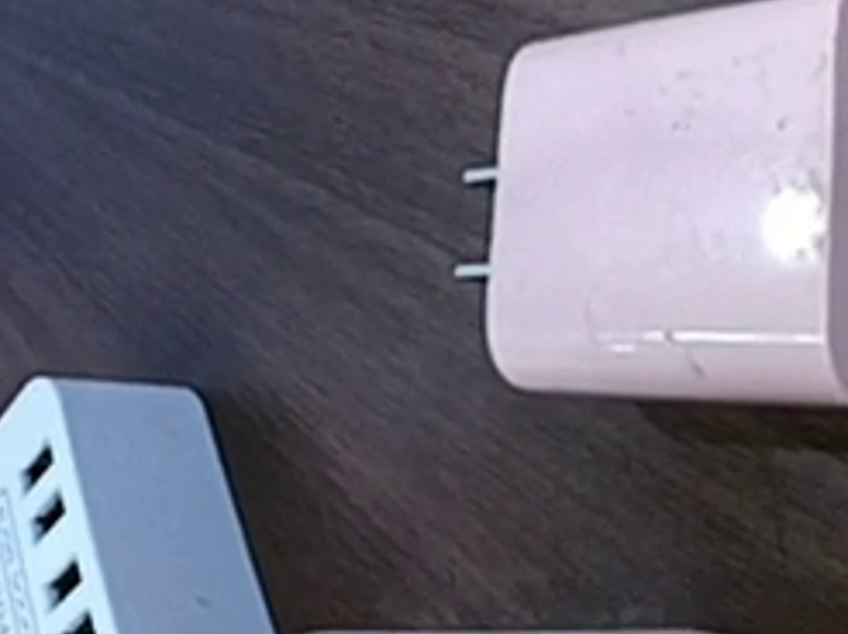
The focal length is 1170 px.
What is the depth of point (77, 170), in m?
0.25
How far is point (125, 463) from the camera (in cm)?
19.0
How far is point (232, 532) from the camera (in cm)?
19.6
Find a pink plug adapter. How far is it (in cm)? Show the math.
Pixel: (715, 177)
Edge pixels: (688, 397), (711, 11)
Apparent size = sqrt((711 - 688)^2 + (397 - 11)^2) = 387 px
Real size: about 4.0 cm
Depth = focal length * real size / apparent size = 1170 * 4.0 / 387 = 12.1 cm
